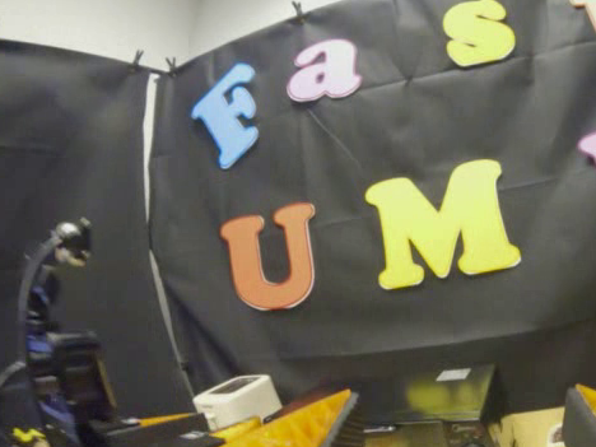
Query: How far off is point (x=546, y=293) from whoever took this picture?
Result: About 79.2 cm
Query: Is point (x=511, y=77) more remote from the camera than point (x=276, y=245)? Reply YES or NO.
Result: NO
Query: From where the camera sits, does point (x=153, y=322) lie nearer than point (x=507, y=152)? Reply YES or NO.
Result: NO
